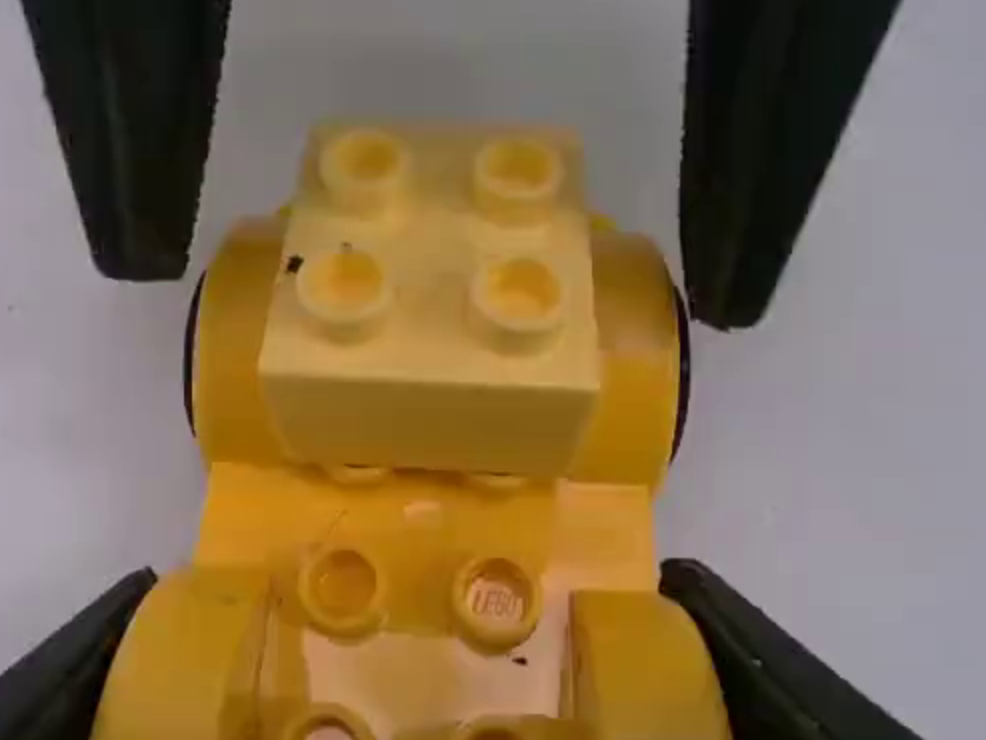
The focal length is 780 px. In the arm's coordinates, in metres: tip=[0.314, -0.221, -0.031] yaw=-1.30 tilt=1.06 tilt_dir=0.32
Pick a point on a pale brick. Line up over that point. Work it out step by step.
Pale brick: pixel (433, 409)
Spot straight below the gripper: (413, 609)
Error right in the picture ≈ 0.004 m
Error up in the picture ≈ 0.011 m
Picture right, in the arm's axes = (cos(yaw), sin(yaw)) = (cos(-1.30), sin(-1.30)) = (0.267, -0.964)
Picture up, in the arm's axes = (-sin(yaw), cos(yaw)) = (0.964, 0.267)
Move = error right * picture right + error up * picture up = 0.004 * (0.267, -0.964) + 0.011 * (0.964, 0.267) = (0.012, -0.001) m
Target = tip + move = (0.314, -0.221) + (0.012, -0.001) = (0.326, -0.222) m
Distance to move = sqrt(0.012^2 + (-0.001)^2) = 0.012 m
Lined up before the move (within 0.02 m)? 0.012 < 0.02, so yes
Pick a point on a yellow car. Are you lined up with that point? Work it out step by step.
Yellow car: pixel (433, 529)
Spot straight below the gripper: (413, 609)
Error right in the picture ≈ 0.003 m
Error up in the picture ≈ 0.004 m
Picture right, in the arm's axes = (cos(yaw), sin(yaw)) = (cos(-1.30), sin(-1.30)) = (0.267, -0.964)
Picture up, in the arm's axes = (-sin(yaw), cos(yaw)) = (0.964, 0.267)
Move = error right * picture right + error up * picture up = 0.003 * (0.267, -0.964) + 0.004 * (0.964, 0.267) = (0.005, -0.002) m
Target = tip + move = (0.314, -0.221) + (0.005, -0.002) = (0.319, -0.223) m
Distance to move = sqrt(0.005^2 + (-0.002)^2) = 0.005 m
Lined up (within 0.02 m)? 0.005 < 0.02, so yes
